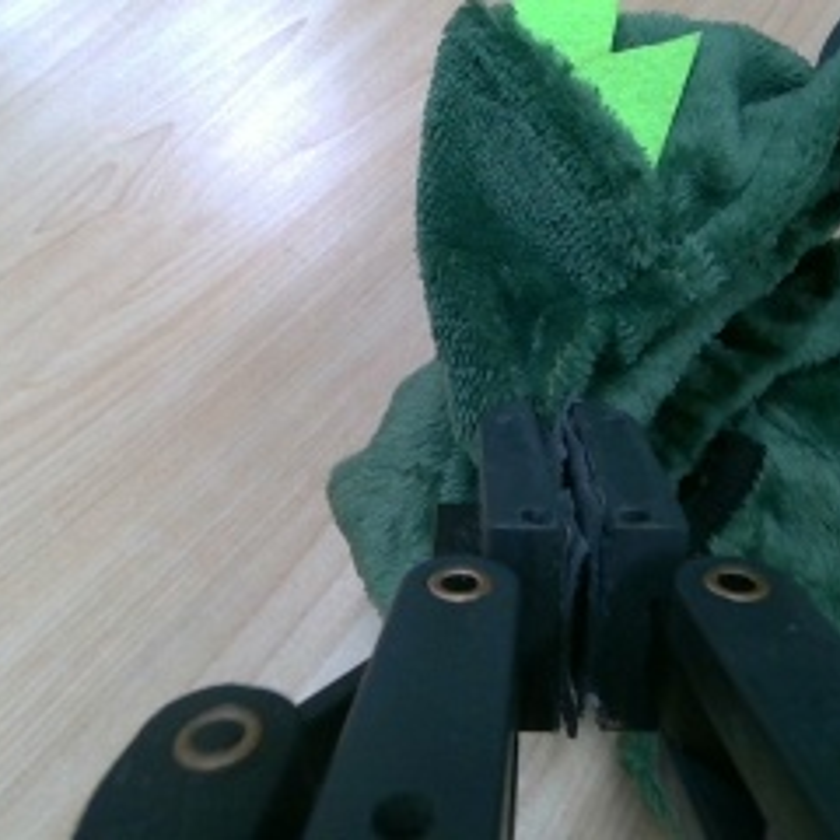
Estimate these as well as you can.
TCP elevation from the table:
8 cm.
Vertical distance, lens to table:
18 cm.
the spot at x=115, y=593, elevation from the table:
0 cm.
